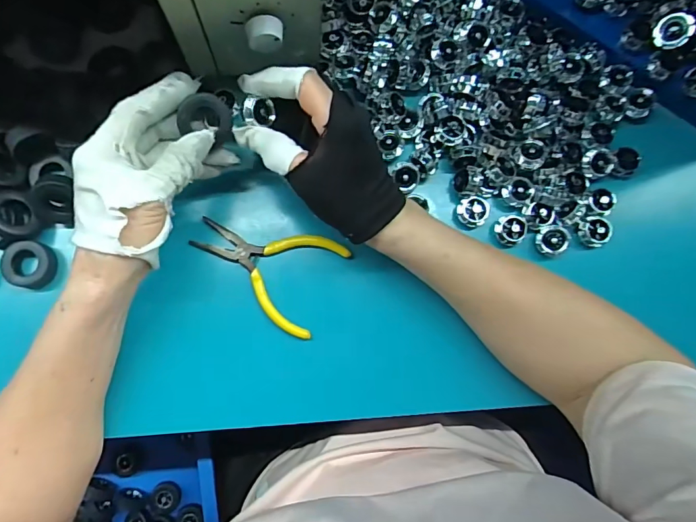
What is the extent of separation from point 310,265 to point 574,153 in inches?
9.37

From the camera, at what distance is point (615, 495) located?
0.263m

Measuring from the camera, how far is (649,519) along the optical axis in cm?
23.1

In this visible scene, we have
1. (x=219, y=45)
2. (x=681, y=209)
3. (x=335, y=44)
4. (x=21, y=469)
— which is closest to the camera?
(x=21, y=469)

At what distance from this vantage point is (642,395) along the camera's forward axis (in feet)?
0.912

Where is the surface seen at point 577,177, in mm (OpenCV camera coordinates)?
(188, -69, 386)

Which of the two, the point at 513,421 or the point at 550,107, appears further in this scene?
the point at 513,421

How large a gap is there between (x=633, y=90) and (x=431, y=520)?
1.242ft

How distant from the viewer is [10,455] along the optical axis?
276 millimetres

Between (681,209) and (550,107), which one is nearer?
(550,107)

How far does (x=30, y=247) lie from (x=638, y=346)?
1.460 ft

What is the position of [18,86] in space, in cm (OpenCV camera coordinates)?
(-26.3, -13.9, 34.7)

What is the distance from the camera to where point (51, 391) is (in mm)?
282

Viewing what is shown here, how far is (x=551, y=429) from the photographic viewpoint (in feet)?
1.566

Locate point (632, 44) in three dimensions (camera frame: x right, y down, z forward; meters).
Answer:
(0.232, -0.177, 0.388)

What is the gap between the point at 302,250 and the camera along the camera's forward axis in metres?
0.374

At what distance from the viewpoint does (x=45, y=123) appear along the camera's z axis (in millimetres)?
339

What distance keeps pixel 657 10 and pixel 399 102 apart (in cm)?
22.3

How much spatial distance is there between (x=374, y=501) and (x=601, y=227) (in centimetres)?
28.2

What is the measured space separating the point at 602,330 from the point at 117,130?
0.349 meters

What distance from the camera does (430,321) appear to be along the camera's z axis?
38.1 centimetres

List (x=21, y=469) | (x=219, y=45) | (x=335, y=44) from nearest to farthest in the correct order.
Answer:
(x=21, y=469) → (x=219, y=45) → (x=335, y=44)
